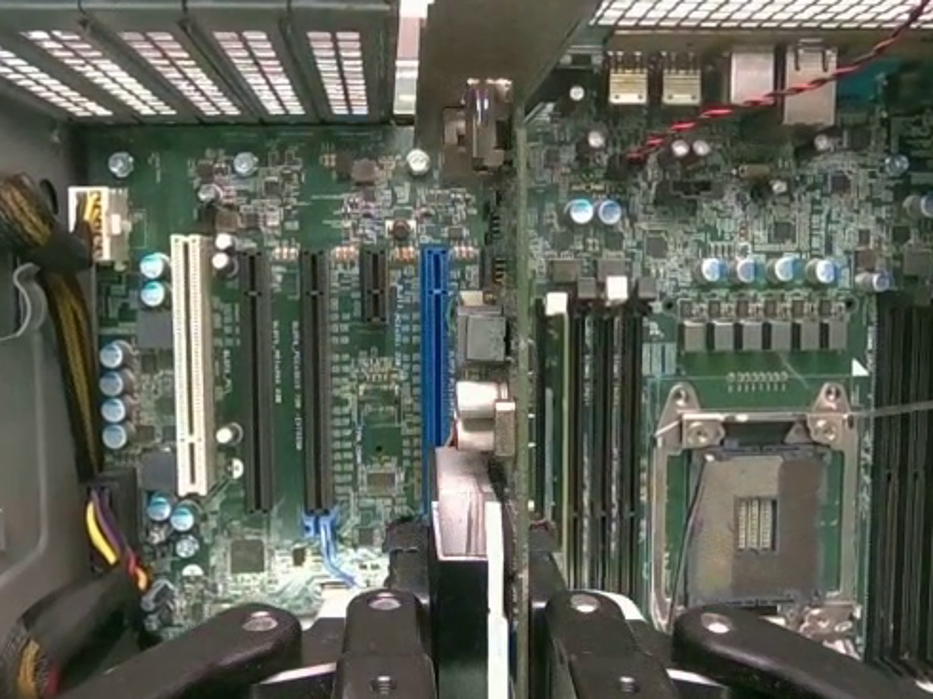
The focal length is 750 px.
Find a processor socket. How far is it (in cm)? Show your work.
Pixel: (755, 519)
Endpoints: (650, 506), (857, 503)
Size in pixels = √((857 − 650)² + (506 − 503)²) = 207 px
Actual size ≈ 7.7 cm
Depth = focal length × actual size / size in pixels = 750 × 7.7 / 207 = 27.9 cm
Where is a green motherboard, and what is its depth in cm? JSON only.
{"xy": [335, 244], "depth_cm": 25.7}
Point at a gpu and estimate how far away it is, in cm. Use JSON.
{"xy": [466, 568], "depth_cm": 11.9}
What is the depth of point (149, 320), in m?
0.250
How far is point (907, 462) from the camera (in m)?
0.270
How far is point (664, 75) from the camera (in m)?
0.244
